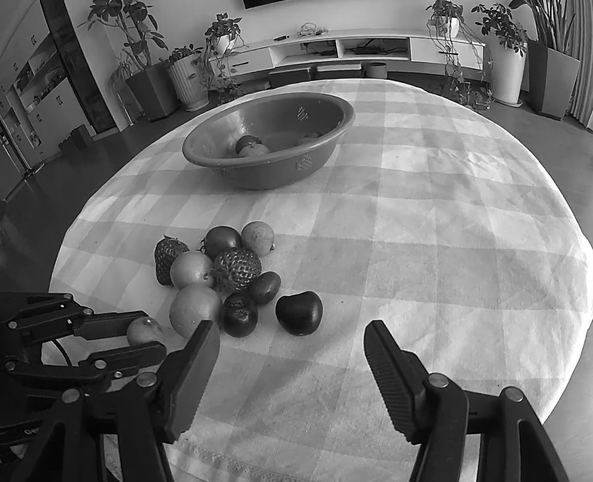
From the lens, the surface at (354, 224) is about 237 mm away.
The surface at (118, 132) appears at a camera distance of 2525 mm.
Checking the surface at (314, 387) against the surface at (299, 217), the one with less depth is the surface at (314, 387).
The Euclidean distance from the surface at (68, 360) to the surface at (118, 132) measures 3245 mm.
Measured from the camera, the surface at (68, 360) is 168 mm away.
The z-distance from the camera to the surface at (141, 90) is 2020 mm.
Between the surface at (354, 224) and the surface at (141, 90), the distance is 2687 mm.
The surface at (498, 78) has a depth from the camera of 1294 mm.
